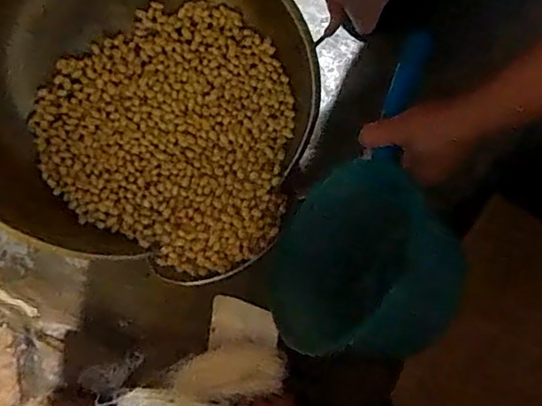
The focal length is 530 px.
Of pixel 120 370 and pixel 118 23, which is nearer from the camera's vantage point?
pixel 118 23

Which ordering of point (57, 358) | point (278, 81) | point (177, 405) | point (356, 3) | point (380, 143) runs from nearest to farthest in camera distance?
point (380, 143) < point (356, 3) < point (278, 81) < point (177, 405) < point (57, 358)

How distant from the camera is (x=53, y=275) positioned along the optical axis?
736 mm

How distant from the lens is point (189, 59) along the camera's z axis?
0.590 m

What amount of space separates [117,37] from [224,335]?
0.373 metres

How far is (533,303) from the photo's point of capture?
2.201ft

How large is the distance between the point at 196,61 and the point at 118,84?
0.085m

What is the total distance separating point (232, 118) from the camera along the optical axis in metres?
0.602

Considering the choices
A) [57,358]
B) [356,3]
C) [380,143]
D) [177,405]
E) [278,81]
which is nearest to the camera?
[380,143]

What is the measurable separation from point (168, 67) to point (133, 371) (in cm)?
37.9

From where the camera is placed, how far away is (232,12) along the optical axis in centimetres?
57.7

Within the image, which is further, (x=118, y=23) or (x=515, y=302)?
(x=515, y=302)

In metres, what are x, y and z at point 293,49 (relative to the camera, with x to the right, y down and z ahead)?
(0.025, -0.171, 0.581)

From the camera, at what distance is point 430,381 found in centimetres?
66.6

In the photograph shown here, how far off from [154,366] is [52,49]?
394 millimetres

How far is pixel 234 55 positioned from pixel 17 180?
258mm

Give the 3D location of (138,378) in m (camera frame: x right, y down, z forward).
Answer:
(-0.160, 0.215, 0.706)

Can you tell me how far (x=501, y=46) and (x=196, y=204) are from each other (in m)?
0.496

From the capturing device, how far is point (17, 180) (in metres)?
0.585

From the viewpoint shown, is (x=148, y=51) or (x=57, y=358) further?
(x=57, y=358)

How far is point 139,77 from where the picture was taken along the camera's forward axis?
0.590 meters

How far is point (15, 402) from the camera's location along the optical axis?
0.711 m

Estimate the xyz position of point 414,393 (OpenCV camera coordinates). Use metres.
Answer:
(0.179, 0.235, 0.660)
